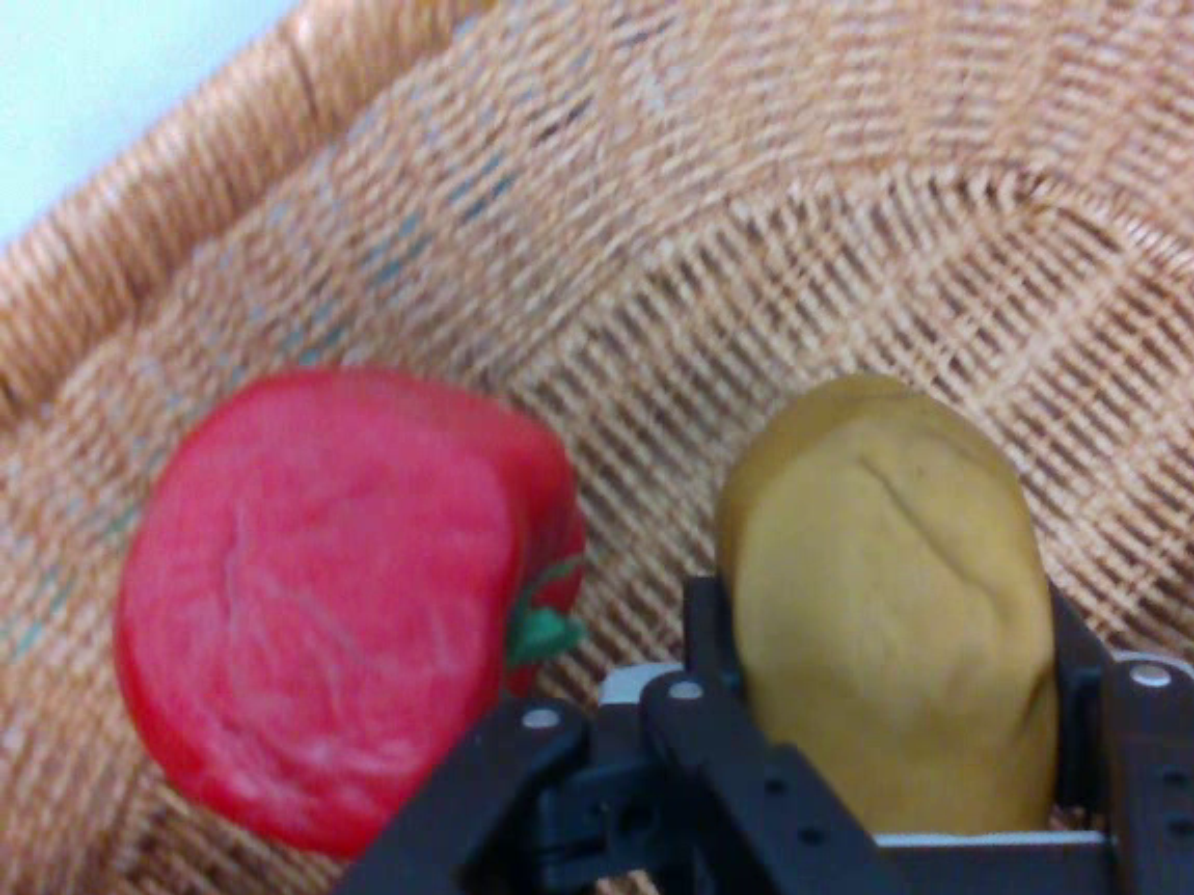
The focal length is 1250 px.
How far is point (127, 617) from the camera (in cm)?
18.5
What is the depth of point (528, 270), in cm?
26.6
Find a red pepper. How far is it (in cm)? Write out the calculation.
Position in the image: (362, 538)
Opposite edges: (159, 761), (511, 409)
Size in the image = sqrt((511 - 159)**2 + (761 - 409)**2) = 498 px
Real size ~ 7.6 cm
Depth = focal length * real size / size in the image = 1250 * 7.6 / 498 = 19.1 cm
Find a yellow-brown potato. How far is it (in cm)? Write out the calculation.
Position in the image: (883, 576)
Opposite edges: (733, 617), (1050, 595)
Size in the image = sqrt((1050 - 733)**2 + (617 - 595)**2) = 318 px
Real size ~ 4.1 cm
Depth = focal length * real size / size in the image = 1250 * 4.1 / 318 = 16.1 cm
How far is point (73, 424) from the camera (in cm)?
21.8
